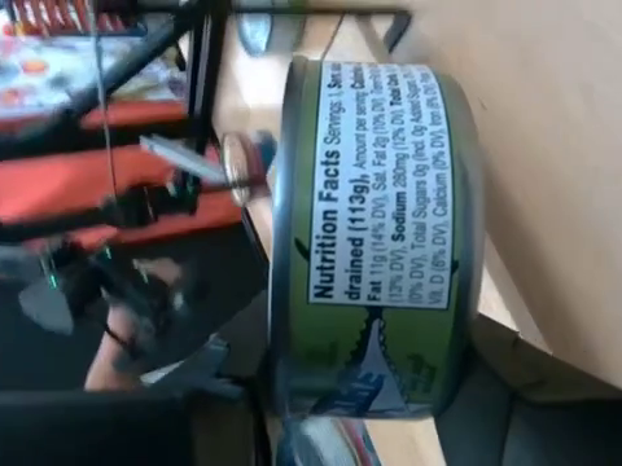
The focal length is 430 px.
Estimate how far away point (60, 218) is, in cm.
80.4
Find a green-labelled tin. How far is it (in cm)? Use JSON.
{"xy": [375, 271], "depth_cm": 7.3}
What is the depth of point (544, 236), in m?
0.23
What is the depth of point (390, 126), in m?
0.08
